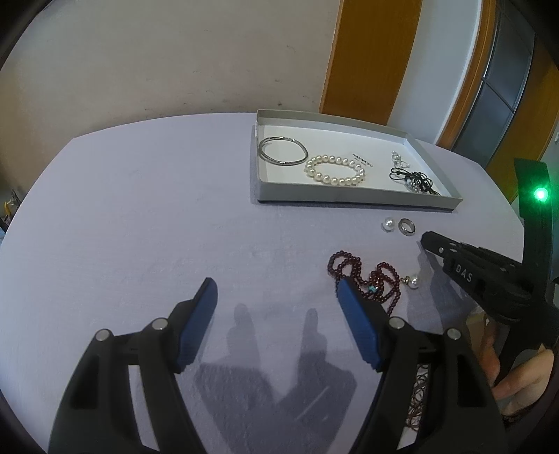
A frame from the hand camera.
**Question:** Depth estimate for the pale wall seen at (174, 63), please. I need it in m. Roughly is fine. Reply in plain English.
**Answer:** I'd say 0.28 metres.

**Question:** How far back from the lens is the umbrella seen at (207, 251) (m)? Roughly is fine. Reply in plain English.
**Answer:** I can't see the umbrella here.

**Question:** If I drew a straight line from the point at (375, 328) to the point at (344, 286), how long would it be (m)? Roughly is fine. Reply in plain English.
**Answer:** About 0.04 metres apart.

